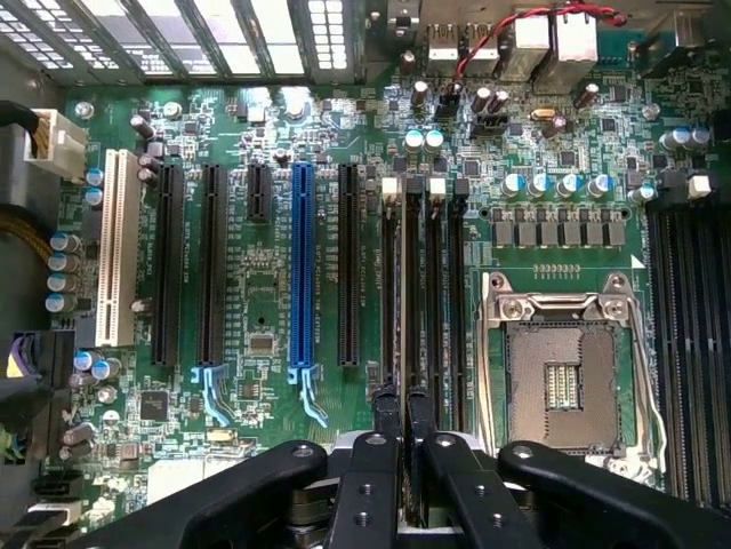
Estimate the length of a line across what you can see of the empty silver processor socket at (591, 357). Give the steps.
True span ≈ 6.2 cm
Edges: (509, 373), (643, 348)
Span in pixels = √((643 - 509)² + (373 - 348)²) = 136 px
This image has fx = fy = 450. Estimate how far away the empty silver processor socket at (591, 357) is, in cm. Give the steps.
Distance from the camera = focal length · true span / span in pixels = 450 · 6.2 / 136 = 20.5 cm
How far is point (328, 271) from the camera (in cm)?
20.5
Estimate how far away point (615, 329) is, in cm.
20.1
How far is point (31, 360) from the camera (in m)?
0.169
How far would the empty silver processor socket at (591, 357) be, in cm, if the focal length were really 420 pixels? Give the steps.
Distance from the camera = focal length · true span / span in pixels = 420 · 6.2 / 136 = 19.1 cm
